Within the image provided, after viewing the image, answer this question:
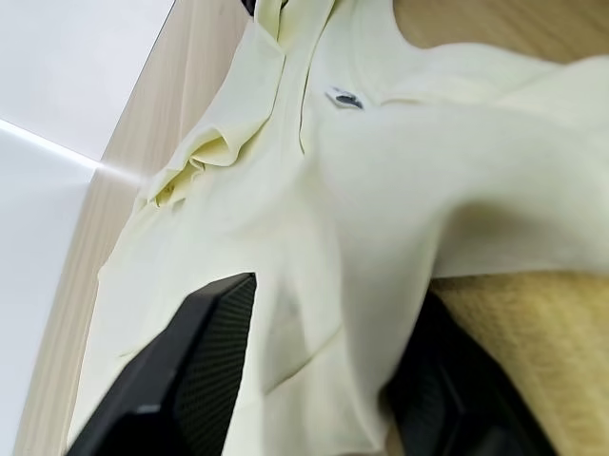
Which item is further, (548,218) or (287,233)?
(287,233)

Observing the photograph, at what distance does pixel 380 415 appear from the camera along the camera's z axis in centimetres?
7.2

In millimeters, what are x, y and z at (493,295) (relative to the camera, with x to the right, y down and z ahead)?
(47, 13, 74)

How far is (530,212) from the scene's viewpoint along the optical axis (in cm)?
6.9

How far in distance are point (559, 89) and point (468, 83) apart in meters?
0.03

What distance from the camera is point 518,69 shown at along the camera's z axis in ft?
0.29

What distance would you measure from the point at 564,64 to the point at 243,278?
0.370 feet

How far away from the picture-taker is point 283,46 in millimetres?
185

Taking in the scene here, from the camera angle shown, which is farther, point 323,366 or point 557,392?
point 323,366

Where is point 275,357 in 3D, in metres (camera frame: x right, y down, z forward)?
(-0.014, 0.046, 0.118)

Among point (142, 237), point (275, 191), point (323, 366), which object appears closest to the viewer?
point (323, 366)

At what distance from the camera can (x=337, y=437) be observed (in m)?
0.09

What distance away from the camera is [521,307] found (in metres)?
0.07

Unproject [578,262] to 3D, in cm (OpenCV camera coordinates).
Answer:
(6.4, 0.4, 6.8)

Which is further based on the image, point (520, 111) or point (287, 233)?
point (287, 233)

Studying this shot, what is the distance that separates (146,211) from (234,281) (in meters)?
0.29

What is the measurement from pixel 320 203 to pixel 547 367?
8.6 centimetres

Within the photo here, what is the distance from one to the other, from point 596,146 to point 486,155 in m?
0.03

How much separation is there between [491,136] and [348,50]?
0.300 feet

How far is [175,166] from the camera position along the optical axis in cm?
24.0

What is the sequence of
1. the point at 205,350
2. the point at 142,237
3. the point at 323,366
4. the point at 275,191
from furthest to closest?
the point at 142,237, the point at 275,191, the point at 323,366, the point at 205,350

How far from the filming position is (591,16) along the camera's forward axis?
80 mm

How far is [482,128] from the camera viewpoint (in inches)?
3.16
